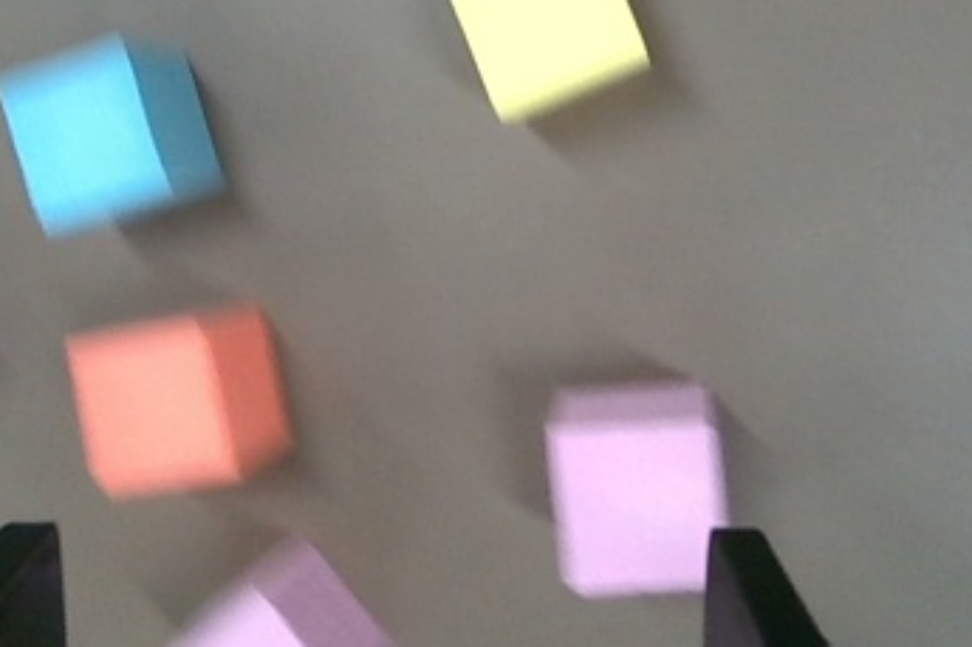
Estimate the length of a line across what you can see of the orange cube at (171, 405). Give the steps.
True size: about 9.0 cm
Endpoints: (81, 423), (287, 384)
Size in pixels = sqrt((287 - 81)^2 + (423 - 384)^2) = 210 px
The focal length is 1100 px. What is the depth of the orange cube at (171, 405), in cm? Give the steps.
Distance from the camera = focal length * true size / size in pixels = 1100 * 9.0 / 210 = 47.1 cm
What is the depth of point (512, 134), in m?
0.472
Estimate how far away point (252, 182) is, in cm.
49.7
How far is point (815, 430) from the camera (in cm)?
45.4
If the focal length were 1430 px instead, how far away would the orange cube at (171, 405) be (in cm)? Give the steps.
Distance from the camera = focal length * true size / size in pixels = 1430 * 9.0 / 210 = 61.3 cm
